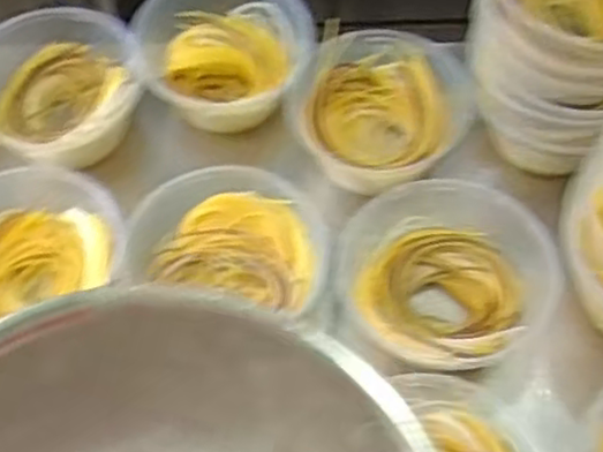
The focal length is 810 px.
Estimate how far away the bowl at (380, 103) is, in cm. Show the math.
Edges: (285, 110), (475, 110)
Actual size ≈ 17.8 cm
Size in the image = 475 - 285 = 190 px
Depth = focal length · actual size / size in the image = 810 · 17.8 / 190 = 75.9 cm
